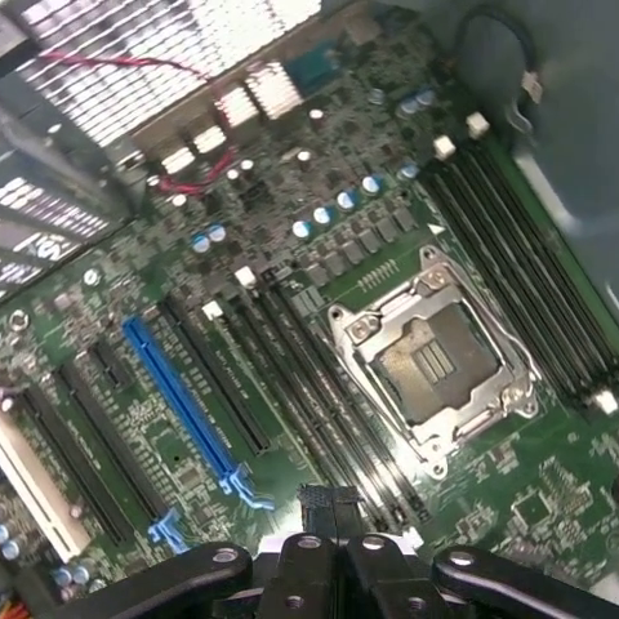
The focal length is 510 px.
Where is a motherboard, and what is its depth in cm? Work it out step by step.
Pixel: (370, 315)
Edges: (49, 571), (565, 245)
Span in pixels = sqrt((565 - 49)**2 + (571 - 245)**2) = 610 px
Real span ~ 31.0 cm
Distance = focal length * real span / span in pixels = 510 * 31.0 / 610 = 25.9 cm
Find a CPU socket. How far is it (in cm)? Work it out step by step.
Pixel: (430, 353)
Edges: (389, 293), (485, 427)
Span in pixels = sqrt((485 - 389)**2 + (427 - 293)**2) = 165 px
Real span ~ 8.3 cm
Distance = focal length * real span / span in pixels = 510 * 8.3 / 165 = 25.7 cm
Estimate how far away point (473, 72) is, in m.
0.25
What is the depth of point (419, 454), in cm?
25.6
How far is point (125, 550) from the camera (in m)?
0.26
